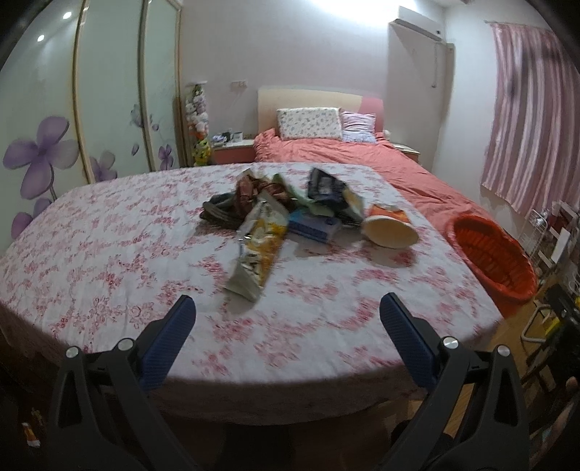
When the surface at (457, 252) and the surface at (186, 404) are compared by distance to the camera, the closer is the surface at (186, 404).
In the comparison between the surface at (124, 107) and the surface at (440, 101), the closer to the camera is the surface at (124, 107).
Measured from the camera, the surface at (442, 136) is 244.2 centimeters away.
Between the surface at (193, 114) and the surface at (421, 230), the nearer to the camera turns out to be the surface at (421, 230).
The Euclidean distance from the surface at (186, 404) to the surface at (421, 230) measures 43.4 centimeters.
